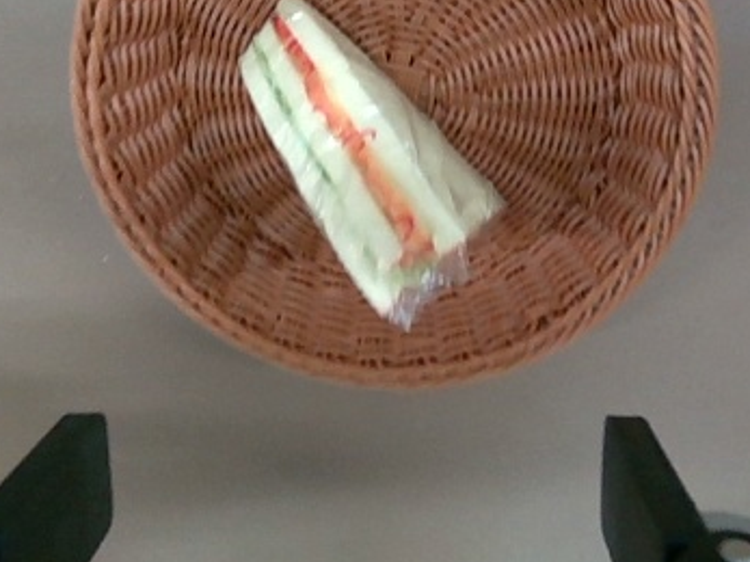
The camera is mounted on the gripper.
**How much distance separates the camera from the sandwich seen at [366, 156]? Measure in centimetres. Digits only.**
34.6

